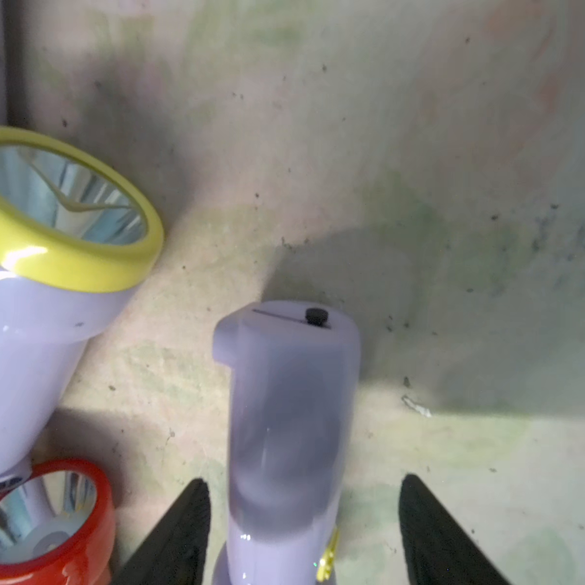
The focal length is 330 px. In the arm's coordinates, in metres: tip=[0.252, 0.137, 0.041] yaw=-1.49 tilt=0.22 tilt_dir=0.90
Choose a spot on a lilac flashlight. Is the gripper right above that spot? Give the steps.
Lilac flashlight: pixel (289, 420)
Going straight down, the gripper lands at: (297, 491)
Gap right in the picture ≈ -0.001 m
Gap up in the picture ≈ 0.027 m
Picture right, in the arm's axes = (cos(yaw), sin(yaw)) = (cos(-1.49), sin(-1.49)) = (0.081, -0.997)
Picture up, in the arm's axes = (-sin(yaw), cos(yaw)) = (0.997, 0.081)
Move = gap right × picture right + gap up × picture up = -0.001 × (0.081, -0.997) + 0.027 × (0.997, 0.081) = (0.027, 0.003) m
Goal = tip + move = (0.252, 0.137) + (0.027, 0.003) = (0.279, 0.140) m
Distance to move = √(0.027² + 0.003²) = 0.027 m
Lined up (within 0.02 m)? 0.027 ≥ 0.02, so no
